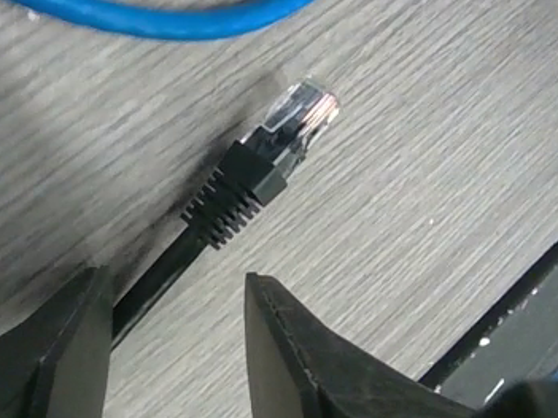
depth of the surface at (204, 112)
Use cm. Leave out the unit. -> 15.3
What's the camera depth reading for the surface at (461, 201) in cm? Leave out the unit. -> 23.1
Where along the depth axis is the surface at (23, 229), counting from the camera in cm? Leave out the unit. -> 13.3
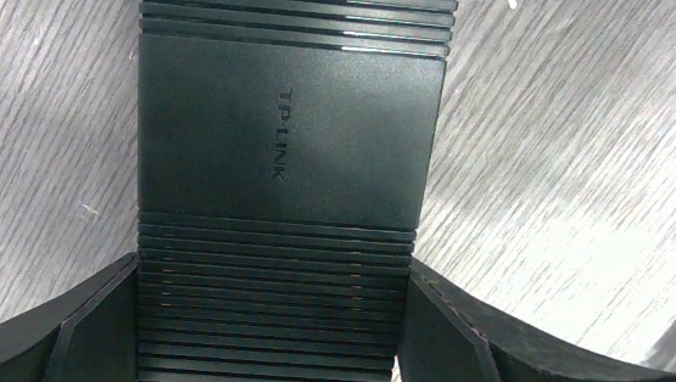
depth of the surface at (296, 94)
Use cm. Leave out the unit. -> 11.2
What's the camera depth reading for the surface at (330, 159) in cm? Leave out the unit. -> 11.7
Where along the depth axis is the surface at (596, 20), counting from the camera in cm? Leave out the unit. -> 15.2
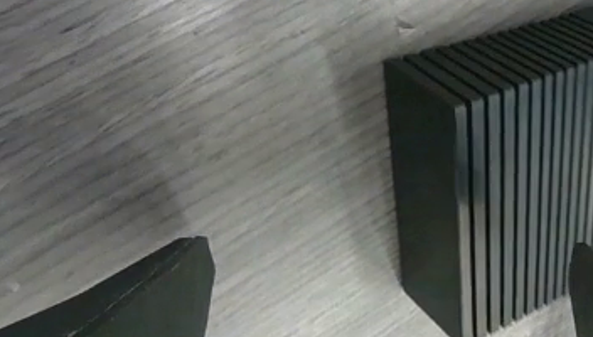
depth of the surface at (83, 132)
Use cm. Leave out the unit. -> 14.3
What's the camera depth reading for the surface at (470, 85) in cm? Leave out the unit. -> 14.5
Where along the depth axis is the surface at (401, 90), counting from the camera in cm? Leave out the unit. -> 15.6
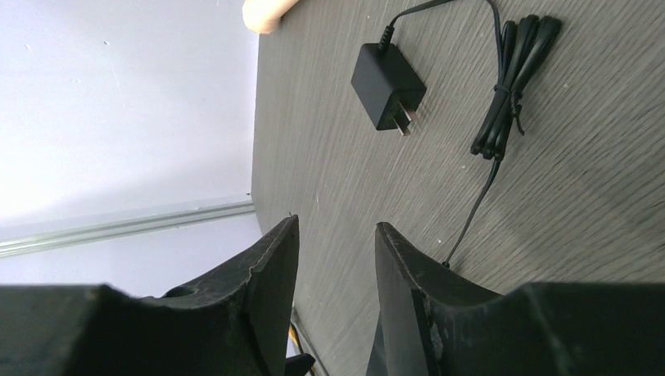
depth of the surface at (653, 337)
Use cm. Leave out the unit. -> 3.0
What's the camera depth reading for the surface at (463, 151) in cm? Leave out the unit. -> 20.0
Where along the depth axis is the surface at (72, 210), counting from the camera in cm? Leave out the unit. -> 78.9
